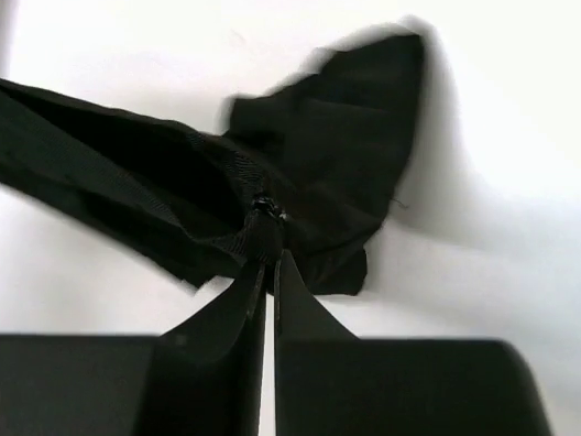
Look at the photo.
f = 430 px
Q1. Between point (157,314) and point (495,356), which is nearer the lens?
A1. That would be point (495,356).

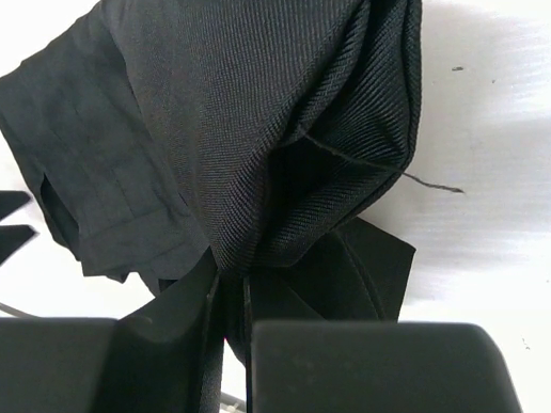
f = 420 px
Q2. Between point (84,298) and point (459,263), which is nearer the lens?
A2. That would be point (459,263).

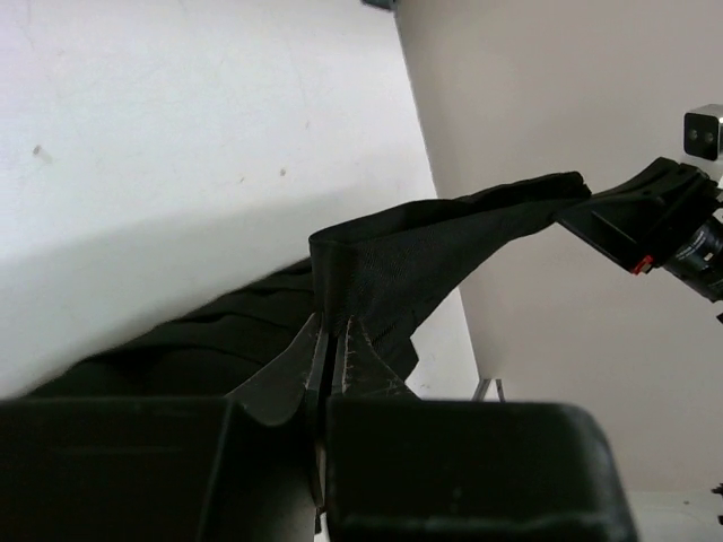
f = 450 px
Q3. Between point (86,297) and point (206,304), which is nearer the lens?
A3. That would be point (86,297).

